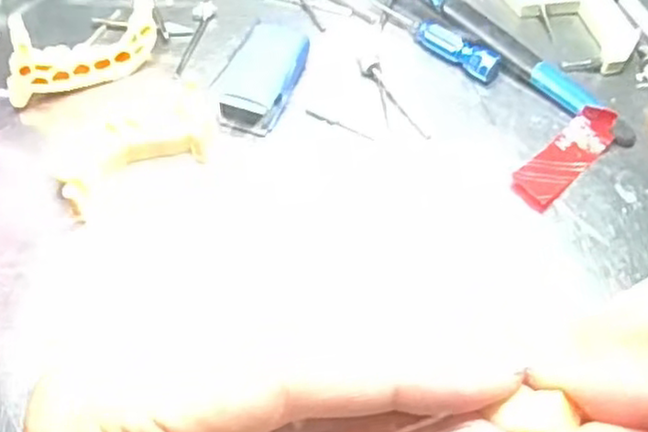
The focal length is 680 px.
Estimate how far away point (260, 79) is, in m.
0.256
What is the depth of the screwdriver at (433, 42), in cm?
27.6
